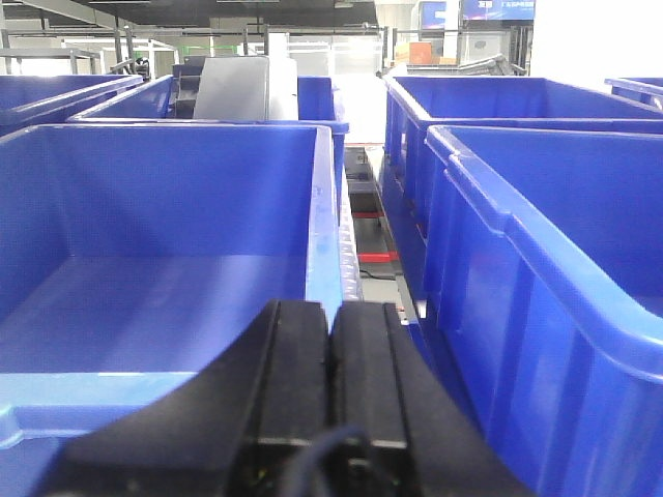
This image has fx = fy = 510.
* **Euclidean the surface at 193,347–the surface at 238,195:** 0.20 m
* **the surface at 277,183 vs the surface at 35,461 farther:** the surface at 277,183
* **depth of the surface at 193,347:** 0.46 m
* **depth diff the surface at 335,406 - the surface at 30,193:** -0.47 m
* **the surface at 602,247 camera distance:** 0.53 m
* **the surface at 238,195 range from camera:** 0.60 m
